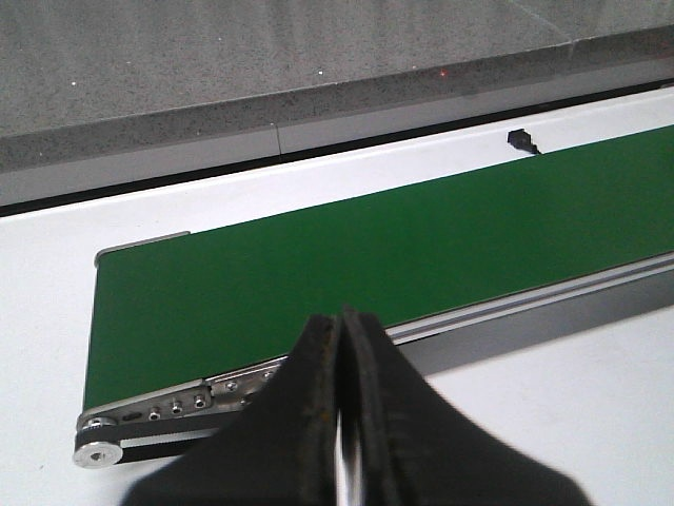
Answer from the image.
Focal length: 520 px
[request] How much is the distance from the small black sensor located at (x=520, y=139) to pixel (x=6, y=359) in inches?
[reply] 22.8 in
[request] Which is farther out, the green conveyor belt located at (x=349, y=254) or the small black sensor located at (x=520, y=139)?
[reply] the small black sensor
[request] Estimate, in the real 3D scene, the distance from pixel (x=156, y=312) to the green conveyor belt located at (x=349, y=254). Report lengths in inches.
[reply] 6.0 in
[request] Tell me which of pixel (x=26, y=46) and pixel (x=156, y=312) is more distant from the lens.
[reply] pixel (x=26, y=46)
